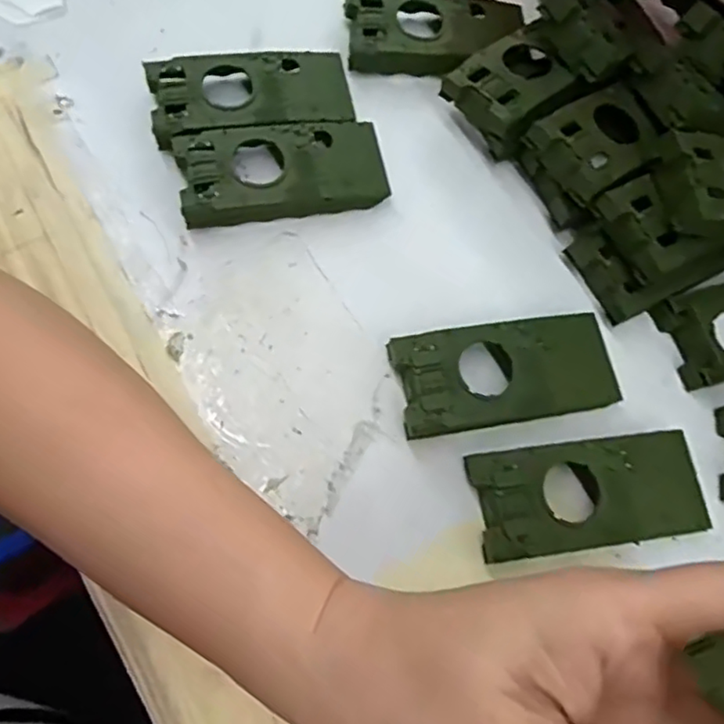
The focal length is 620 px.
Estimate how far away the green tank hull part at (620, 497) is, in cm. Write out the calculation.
Endpoints: (480, 510), (696, 479)
Real size ≈ 9.6 cm
Apparent size = √((696 - 480)² + (510 - 479)²) = 218 px
Distance = focal length × real size / apparent size = 620 × 9.6 / 218 = 27.3 cm
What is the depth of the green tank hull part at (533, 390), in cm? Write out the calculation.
Endpoints: (403, 388), (608, 354)
Real size ≈ 9.7 cm
Apparent size = √((608 - 403)² + (388 - 354)²) = 208 px
Distance = focal length × real size / apparent size = 620 × 9.7 / 208 = 28.9 cm
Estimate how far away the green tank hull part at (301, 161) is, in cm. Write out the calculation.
Endpoints: (182, 190), (384, 165)
Real size ≈ 10.3 cm
Apparent size = √((384 - 182)² + (190 - 165)²) = 204 px
Distance = focal length × real size / apparent size = 620 × 10.3 / 204 = 31.3 cm
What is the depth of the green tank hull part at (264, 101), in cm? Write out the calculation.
Endpoints: (152, 113), (347, 82)
Real size ≈ 10.4 cm
Apparent size = √((347 - 152)² + (113 - 82)²) = 197 px
Distance = focal length × real size / apparent size = 620 × 10.4 / 197 = 32.7 cm
